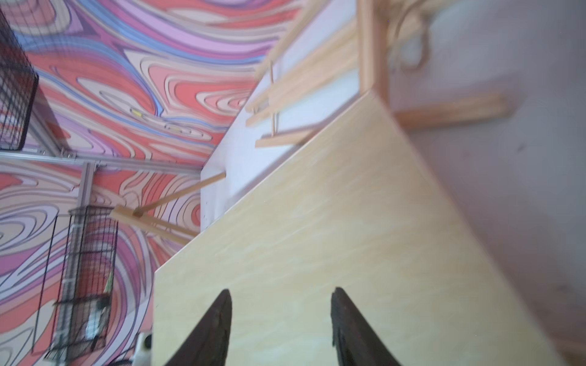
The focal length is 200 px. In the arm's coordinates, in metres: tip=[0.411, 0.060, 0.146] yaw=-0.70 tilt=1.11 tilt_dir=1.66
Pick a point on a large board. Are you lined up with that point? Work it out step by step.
Large board: pixel (351, 220)
Where the gripper would land if it went straight down: (382, 278)
Gap right in the image ≈ -0.019 m
Gap up in the image ≈ 0.038 m
Image right, in the arm's axes = (cos(yaw), sin(yaw)) = (cos(-0.70), sin(-0.70)) = (0.765, -0.644)
Image up, in the arm's axes = (-sin(yaw), cos(yaw)) = (0.644, 0.765)
Move = gap right × image right + gap up × image up = -0.019 × (0.765, -0.644) + 0.038 × (0.644, 0.765) = (0.010, 0.041) m
Target = tip + move = (0.411, 0.060) + (0.010, 0.041) = (0.421, 0.101) m
Length of the move = √(0.010² + 0.041²) = 0.042 m
Lined up (within 0.02 m)? 0.042 ≥ 0.02, so no
